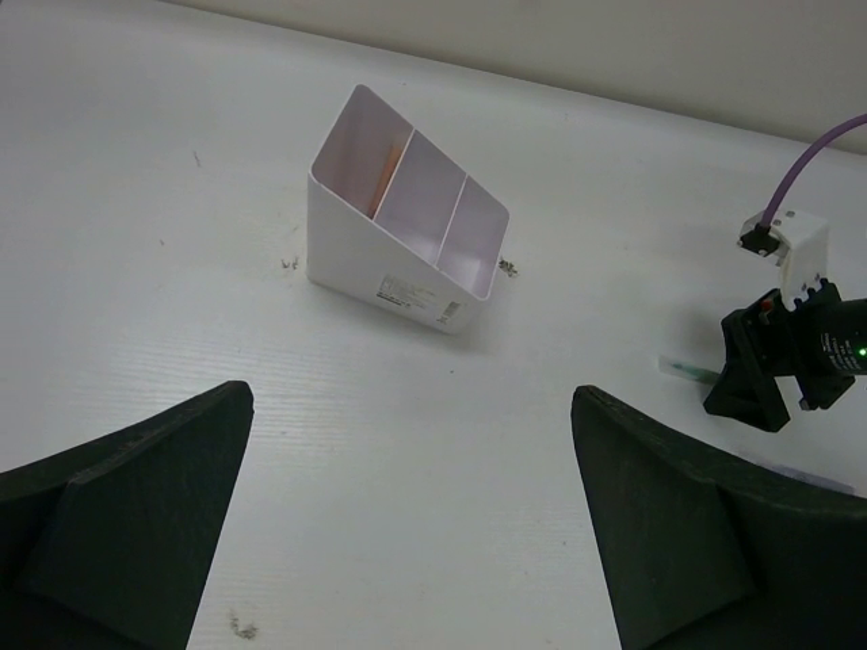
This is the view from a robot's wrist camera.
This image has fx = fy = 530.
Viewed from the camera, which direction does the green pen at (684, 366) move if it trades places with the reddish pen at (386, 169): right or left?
left
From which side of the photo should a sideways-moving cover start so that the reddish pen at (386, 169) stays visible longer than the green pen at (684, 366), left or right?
right
